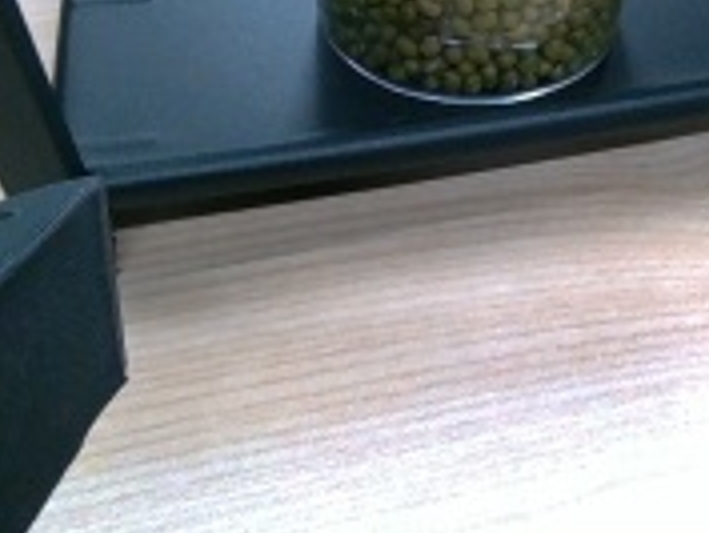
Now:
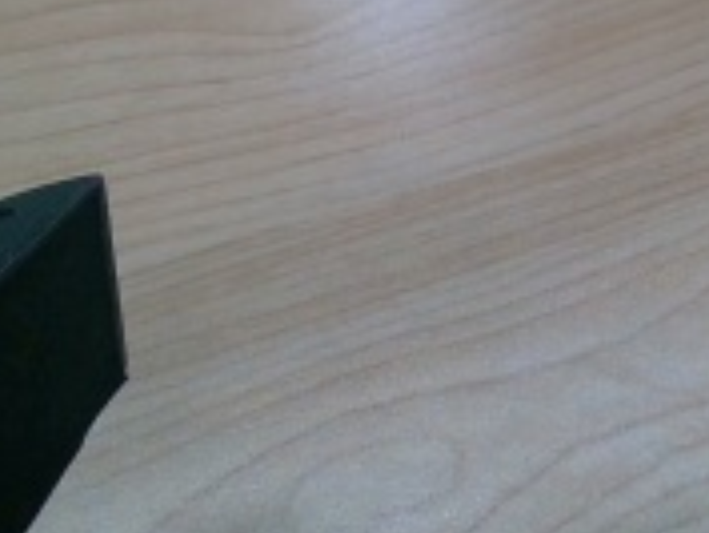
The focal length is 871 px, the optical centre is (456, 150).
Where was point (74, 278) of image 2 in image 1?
on the gripper
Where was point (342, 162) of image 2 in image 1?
out of view
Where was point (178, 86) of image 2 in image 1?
out of view
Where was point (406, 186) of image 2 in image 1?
out of view
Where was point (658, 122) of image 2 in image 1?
out of view
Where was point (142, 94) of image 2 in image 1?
out of view
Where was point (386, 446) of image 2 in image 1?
out of view
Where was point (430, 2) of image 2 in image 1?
out of view
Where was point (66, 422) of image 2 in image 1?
on the gripper
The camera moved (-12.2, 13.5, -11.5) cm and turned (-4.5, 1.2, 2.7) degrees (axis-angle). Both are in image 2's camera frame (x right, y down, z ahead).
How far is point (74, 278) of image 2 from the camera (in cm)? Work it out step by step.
Match in image 1: it moves with the camera, so can't triangulate
Depth by eye ≈ 8.1 cm
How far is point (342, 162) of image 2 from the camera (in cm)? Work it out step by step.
Match in image 1: out of view, so can't triangulate
Depth by eye ≈ 15.7 cm
